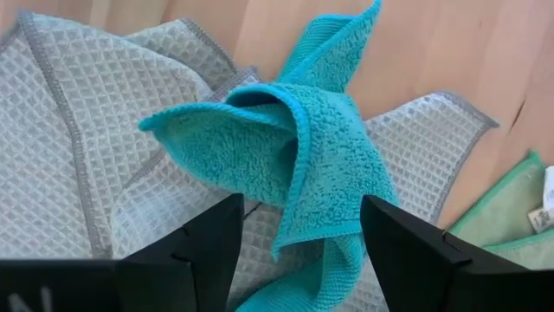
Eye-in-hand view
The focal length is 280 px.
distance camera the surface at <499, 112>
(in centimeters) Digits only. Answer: 23.5
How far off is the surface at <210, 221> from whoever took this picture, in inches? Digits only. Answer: 3.0
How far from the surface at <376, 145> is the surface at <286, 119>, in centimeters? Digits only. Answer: 11.1
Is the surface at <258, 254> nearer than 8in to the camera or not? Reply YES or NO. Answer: YES
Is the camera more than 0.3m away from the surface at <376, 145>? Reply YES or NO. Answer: NO
